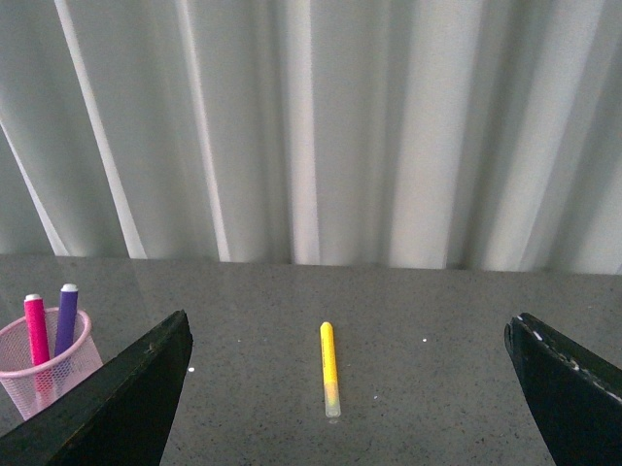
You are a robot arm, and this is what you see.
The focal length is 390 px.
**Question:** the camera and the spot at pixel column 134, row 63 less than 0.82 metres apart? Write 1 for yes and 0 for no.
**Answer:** 1

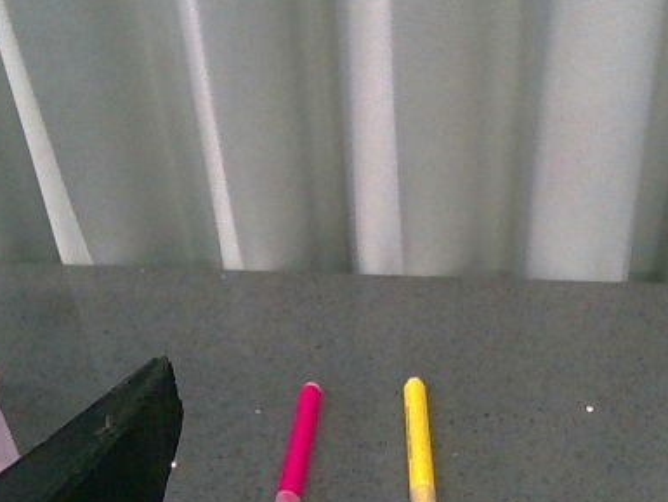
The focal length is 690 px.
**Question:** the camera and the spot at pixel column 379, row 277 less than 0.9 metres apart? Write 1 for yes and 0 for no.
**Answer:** 1

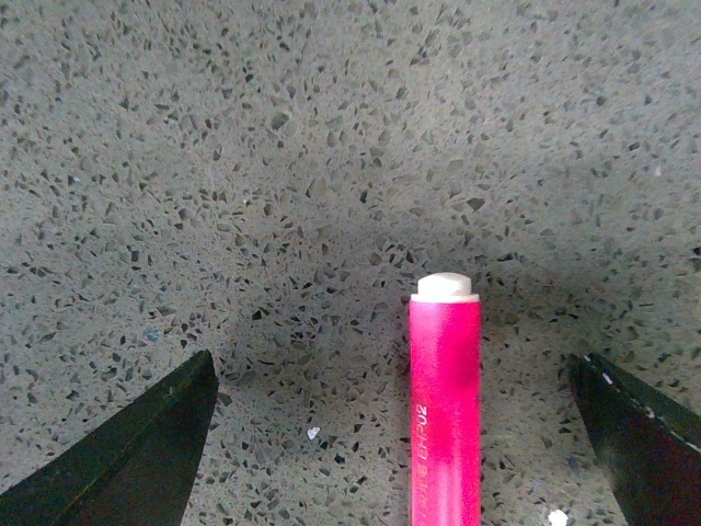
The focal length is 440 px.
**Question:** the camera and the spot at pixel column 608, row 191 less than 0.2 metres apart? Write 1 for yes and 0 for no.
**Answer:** 1

